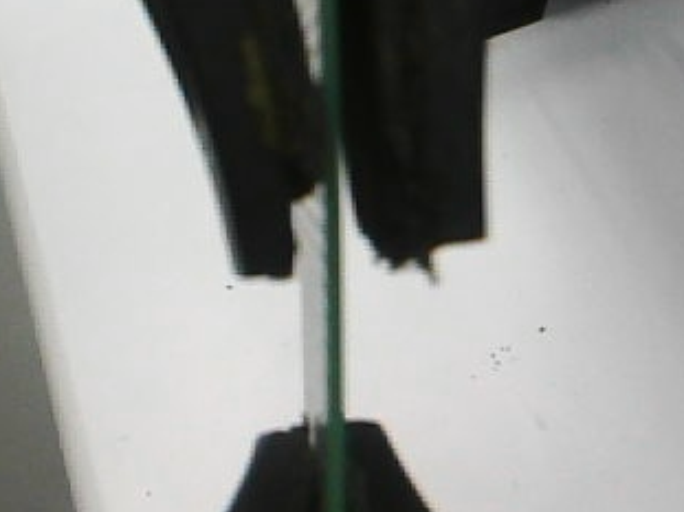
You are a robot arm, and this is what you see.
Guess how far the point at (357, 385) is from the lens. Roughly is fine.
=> Looks like 32 cm.
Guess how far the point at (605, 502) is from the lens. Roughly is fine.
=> Looks like 29 cm.
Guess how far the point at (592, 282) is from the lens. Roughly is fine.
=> Looks like 33 cm.
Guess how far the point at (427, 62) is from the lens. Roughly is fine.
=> Looks like 9 cm.
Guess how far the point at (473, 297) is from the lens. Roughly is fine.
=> Looks like 33 cm.
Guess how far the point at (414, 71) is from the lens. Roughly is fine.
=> Looks like 9 cm.
